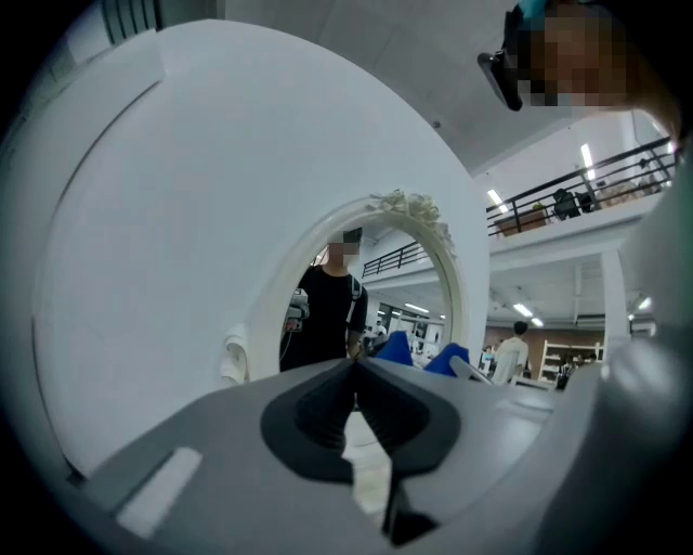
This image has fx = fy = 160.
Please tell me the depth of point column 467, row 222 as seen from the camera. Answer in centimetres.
I'd estimate 55.5 centimetres.

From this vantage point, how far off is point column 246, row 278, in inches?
Estimated at 9.9 inches.

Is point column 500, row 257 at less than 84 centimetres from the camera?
No.

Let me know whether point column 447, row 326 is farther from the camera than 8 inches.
Yes.

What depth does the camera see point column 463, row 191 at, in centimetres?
Around 59.7 centimetres.

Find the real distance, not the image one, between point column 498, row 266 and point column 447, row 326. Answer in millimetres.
Close to 2452 millimetres.

